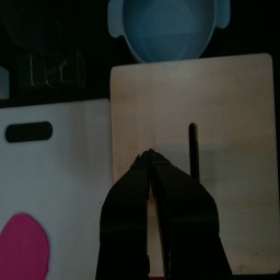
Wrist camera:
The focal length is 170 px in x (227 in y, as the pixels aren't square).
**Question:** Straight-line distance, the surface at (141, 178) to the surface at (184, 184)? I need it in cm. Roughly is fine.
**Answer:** Approximately 2 cm

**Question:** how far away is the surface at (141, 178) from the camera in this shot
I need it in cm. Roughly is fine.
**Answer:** Approximately 10 cm

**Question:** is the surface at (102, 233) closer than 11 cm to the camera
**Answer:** Yes

